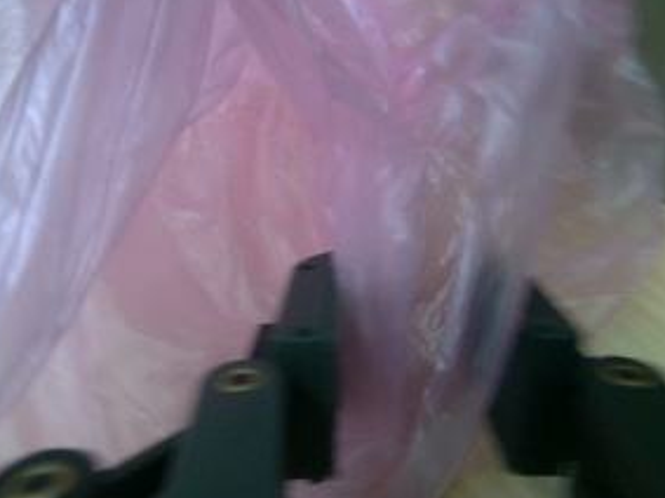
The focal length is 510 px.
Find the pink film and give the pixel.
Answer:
(414,264)

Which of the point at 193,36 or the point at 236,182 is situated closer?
the point at 236,182

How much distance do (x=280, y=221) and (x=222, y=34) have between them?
0.08 meters

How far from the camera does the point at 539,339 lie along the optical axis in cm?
6.6

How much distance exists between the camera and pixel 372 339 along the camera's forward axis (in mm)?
87

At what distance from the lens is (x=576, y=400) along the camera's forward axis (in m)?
0.06

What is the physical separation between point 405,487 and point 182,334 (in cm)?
5.0

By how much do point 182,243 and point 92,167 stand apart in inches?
1.69

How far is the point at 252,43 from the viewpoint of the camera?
0.501 ft

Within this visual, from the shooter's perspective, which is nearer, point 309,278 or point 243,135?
point 309,278

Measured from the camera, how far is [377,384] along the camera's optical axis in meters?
0.09

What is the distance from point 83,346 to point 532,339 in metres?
0.08

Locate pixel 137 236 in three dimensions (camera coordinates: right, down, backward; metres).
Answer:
(-0.043, -0.003, -0.116)

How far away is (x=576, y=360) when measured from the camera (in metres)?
0.07

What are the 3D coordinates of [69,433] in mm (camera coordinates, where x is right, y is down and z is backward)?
(-48, 34, -95)

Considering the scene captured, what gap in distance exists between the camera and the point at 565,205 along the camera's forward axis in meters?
0.10

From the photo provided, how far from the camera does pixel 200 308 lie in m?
0.10

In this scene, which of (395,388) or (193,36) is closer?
(395,388)
